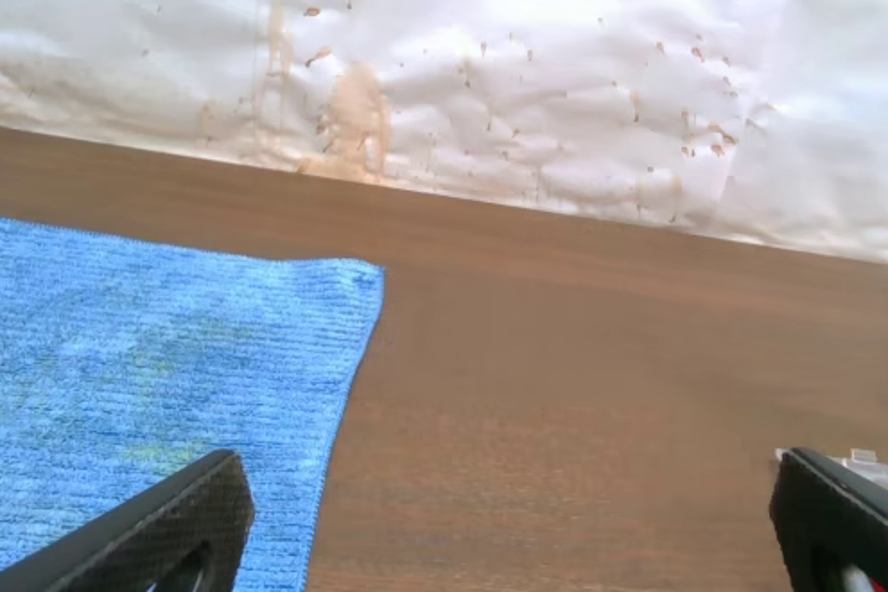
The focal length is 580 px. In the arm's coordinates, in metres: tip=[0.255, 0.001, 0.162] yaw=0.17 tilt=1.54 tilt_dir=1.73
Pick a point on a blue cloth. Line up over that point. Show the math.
Blue cloth: at (137, 352)
Going straight down, the gripper lands: below the image
Gap right in the image ≈ -0.200 m
Gap up in the image ≈ 0.199 m
Image right, in the arm's axes = (cos(yaw), sin(yaw)) = (cos(0.17), sin(0.17)) = (0.986, 0.169)
Image up, in the arm's axes = (-sin(yaw), cos(yaw)) = (-0.169, 0.986)
Move = gap right × image right + gap up × image up = -0.200 × (0.986, 0.169) + 0.199 × (-0.169, 0.986) = (-0.231, 0.162) m
New position = tip + move = (0.255, 0.001) + (-0.231, 0.162) = (0.024, 0.163) m
Length of the move = √((-0.231)² + 0.162²) = 0.282 m
Already lined up (within 0.02 m)? 0.282 ≥ 0.02, so no
